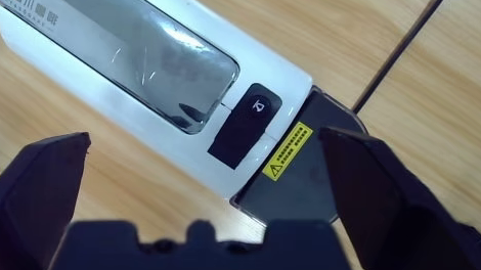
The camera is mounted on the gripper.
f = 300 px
real length of the black button? Reply in plain English. I'd say 4.7 centimeters.
Find the true width of the black button. Reply in plain English. 2.0 centimeters
Depth of the black button from the viewer? Reply in plain English. Close to 16.7 centimeters.
How far does the camera sit from the silver lid? Reply in plain English. The silver lid sits about 17.3 centimeters away.
So how far is the silver lid at [112, 24] from the black button at [246, 121]? Reply in plain English. The distance is about 9.4 centimeters.
